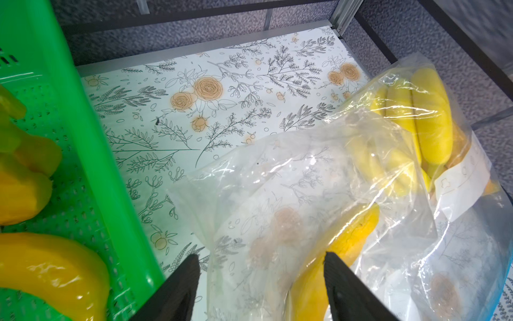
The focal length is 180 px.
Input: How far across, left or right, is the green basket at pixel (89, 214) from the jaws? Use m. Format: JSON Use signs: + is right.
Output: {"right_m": -0.16}
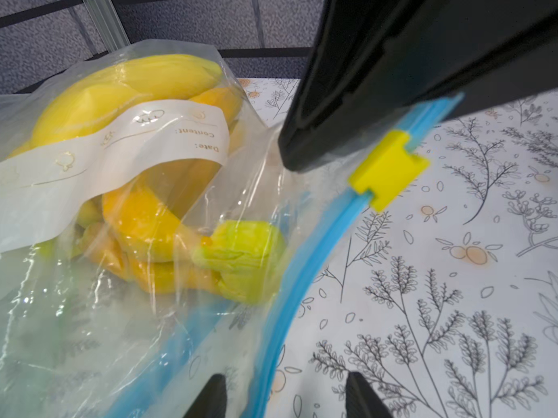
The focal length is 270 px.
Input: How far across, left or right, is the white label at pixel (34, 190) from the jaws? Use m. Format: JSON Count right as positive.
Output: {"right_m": -0.14}
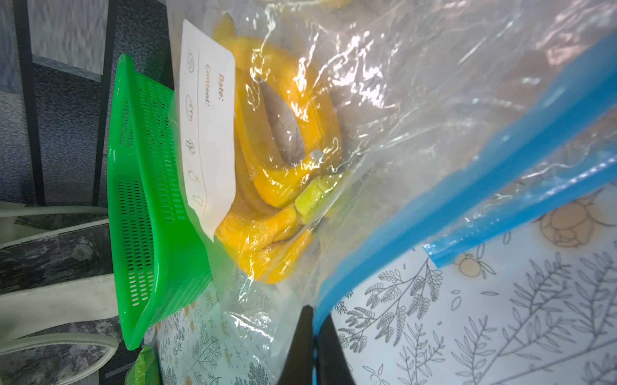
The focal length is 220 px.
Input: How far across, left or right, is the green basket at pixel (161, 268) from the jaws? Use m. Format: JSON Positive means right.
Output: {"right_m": -0.14}
